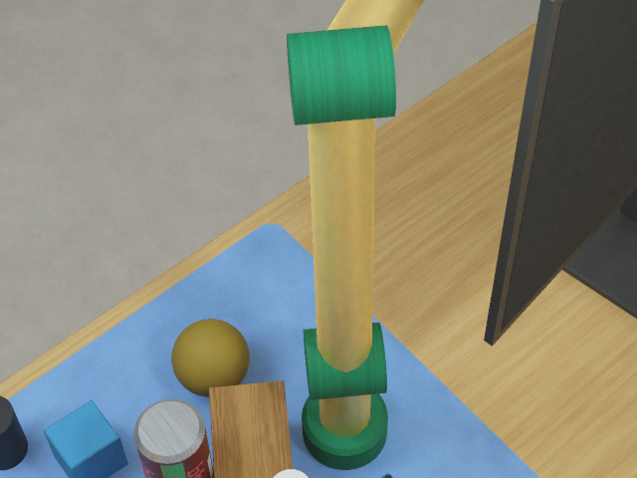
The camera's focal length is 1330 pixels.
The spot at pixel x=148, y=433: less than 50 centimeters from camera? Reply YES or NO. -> NO
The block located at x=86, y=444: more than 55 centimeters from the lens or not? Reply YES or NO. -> YES
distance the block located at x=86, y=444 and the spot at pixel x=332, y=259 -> 30.4 centimeters
